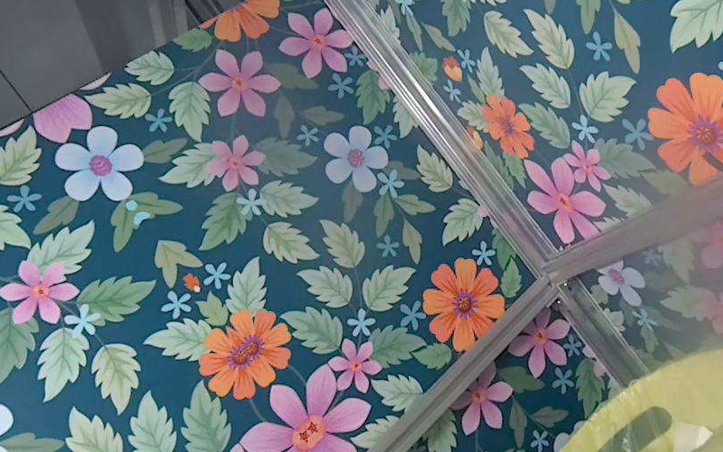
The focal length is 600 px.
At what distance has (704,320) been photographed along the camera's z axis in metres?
0.639

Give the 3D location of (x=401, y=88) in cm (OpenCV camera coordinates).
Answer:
(6.5, -18.4, 85.5)

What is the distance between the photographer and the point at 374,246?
814mm

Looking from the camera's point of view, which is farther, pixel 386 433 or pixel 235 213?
pixel 235 213

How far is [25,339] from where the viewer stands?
713 mm

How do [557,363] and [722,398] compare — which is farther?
[557,363]

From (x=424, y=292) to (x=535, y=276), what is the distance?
0.168m

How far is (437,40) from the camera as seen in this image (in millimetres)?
762

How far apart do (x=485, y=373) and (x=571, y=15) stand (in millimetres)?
450

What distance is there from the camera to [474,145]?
0.832 metres

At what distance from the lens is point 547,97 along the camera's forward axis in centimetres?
65.4

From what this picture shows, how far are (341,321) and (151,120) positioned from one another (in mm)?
333

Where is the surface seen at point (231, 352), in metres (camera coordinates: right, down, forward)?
(-0.146, 0.140, 0.746)

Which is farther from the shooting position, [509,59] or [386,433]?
[386,433]

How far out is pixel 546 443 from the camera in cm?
78.7

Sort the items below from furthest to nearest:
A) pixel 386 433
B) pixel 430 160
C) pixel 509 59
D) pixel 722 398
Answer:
pixel 430 160
pixel 386 433
pixel 509 59
pixel 722 398

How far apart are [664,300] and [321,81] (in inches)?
21.08

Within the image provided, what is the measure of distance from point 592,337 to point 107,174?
660mm

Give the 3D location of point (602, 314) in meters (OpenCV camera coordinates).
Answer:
(0.347, 0.117, 0.801)

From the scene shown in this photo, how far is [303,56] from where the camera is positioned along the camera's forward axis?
2.836 feet

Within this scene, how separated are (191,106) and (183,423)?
365 mm

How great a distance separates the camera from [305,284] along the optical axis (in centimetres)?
78.4

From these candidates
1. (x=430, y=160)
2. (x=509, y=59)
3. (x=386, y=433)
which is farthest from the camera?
(x=430, y=160)
